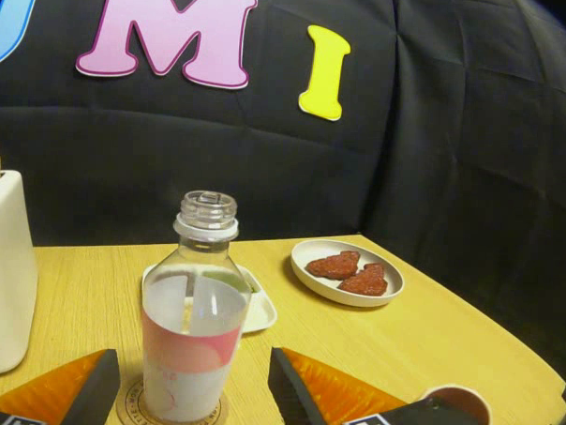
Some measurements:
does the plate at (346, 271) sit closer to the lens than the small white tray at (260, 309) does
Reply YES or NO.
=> NO
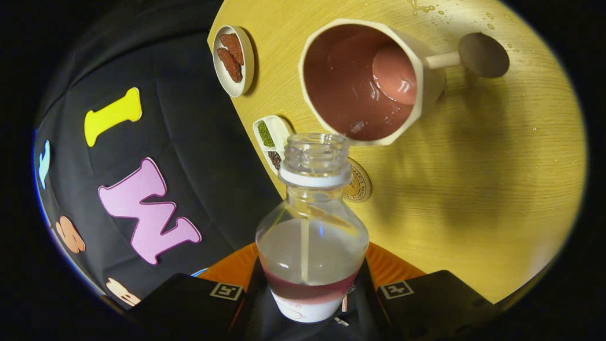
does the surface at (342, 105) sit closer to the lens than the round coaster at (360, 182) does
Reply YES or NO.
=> YES
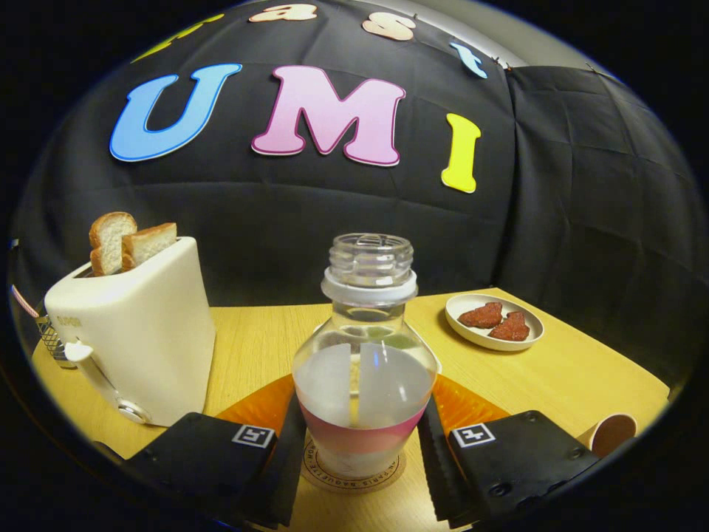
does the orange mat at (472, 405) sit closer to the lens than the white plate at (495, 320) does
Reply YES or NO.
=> YES
